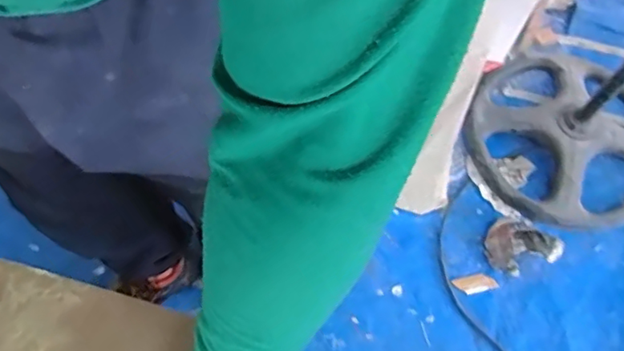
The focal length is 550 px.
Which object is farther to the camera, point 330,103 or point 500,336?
point 500,336

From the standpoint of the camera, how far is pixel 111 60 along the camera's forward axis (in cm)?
45.7

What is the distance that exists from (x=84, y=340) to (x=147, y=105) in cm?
22.7

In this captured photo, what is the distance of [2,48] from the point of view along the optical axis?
45.3cm

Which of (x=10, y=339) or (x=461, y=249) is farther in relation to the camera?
(x=461, y=249)

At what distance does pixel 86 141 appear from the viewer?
52.9 centimetres

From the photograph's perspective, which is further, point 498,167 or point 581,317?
point 498,167

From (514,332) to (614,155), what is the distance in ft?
1.71

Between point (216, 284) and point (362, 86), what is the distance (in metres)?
0.16

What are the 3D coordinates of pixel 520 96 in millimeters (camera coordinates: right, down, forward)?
(559, -211, 1483)

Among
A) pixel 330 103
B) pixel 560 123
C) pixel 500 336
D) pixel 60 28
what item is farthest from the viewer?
pixel 560 123

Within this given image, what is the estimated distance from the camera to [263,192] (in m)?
0.25

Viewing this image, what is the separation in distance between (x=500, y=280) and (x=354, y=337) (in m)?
0.35

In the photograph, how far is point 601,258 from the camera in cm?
128.6

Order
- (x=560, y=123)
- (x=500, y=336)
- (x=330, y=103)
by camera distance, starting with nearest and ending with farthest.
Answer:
(x=330, y=103)
(x=500, y=336)
(x=560, y=123)

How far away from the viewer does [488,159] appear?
4.457 feet

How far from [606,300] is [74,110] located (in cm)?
120.6

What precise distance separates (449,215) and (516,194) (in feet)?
0.54

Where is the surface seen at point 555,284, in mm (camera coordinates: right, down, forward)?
(553, 249, 1259)

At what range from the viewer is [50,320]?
1.709ft

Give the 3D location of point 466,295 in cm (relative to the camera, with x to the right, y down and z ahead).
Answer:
(34.3, 26.6, 123.0)

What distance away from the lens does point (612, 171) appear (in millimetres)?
1358

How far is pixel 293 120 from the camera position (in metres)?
0.20
